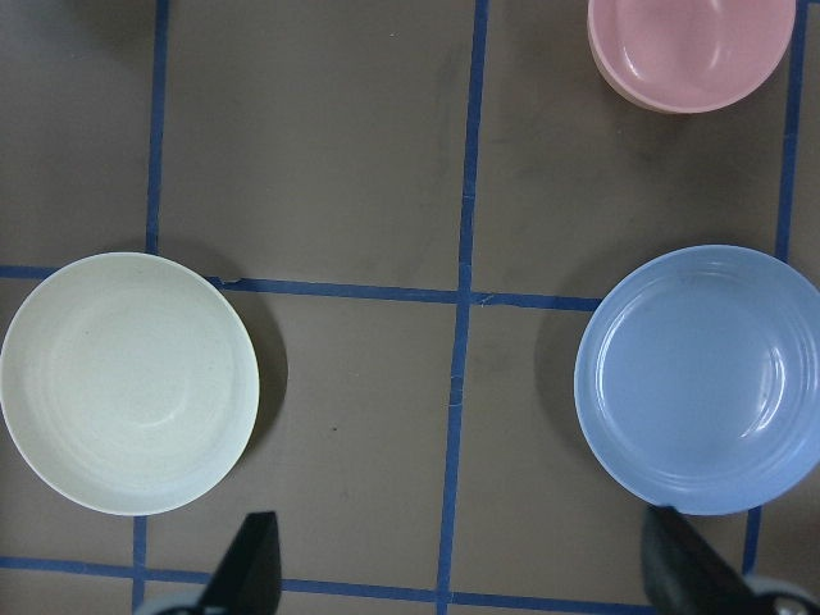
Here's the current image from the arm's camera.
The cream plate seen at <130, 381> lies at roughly 470 millimetres from the camera.
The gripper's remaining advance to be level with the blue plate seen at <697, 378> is 296 millimetres.
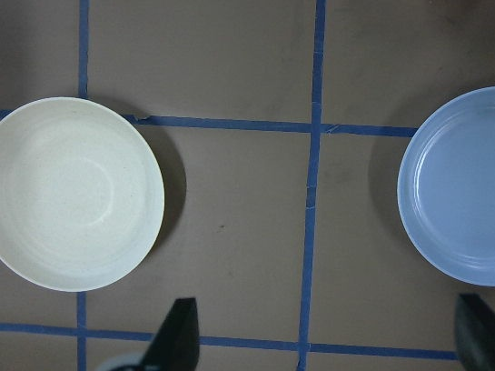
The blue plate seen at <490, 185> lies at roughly 438 millimetres from the camera.
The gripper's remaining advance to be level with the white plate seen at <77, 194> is 289 millimetres.
